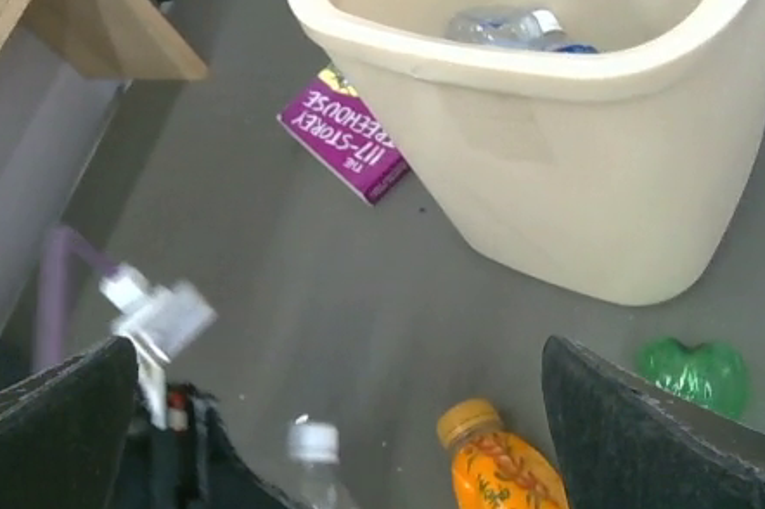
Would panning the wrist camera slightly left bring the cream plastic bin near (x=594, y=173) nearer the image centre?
no
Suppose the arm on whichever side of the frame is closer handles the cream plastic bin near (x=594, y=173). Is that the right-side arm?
yes
